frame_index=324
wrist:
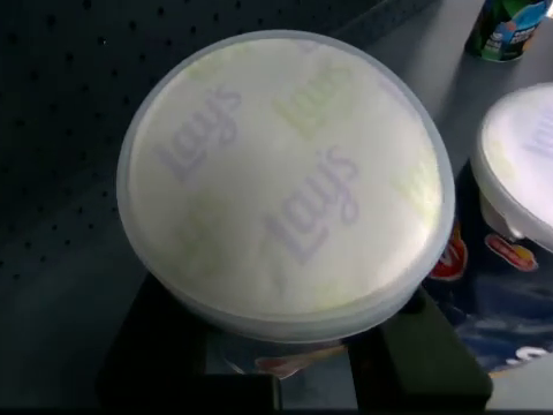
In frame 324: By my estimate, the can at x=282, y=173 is 0.07 m from the camera.
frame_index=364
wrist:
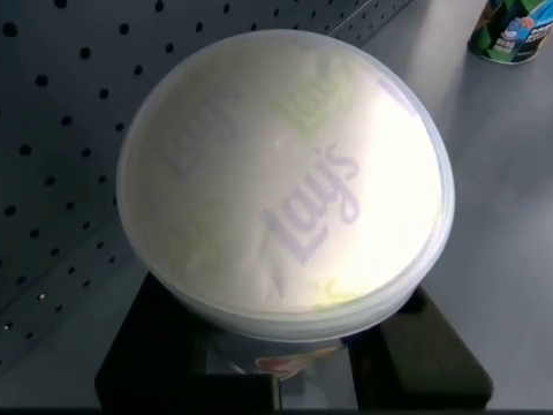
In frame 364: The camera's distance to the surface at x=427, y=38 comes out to 0.44 m.
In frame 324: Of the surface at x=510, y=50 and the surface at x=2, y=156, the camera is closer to the surface at x=2, y=156.
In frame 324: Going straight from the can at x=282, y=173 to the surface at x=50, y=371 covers 0.30 m.
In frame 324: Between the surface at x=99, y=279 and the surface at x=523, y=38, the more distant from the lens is the surface at x=523, y=38.
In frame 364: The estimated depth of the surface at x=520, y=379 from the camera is 0.24 m.
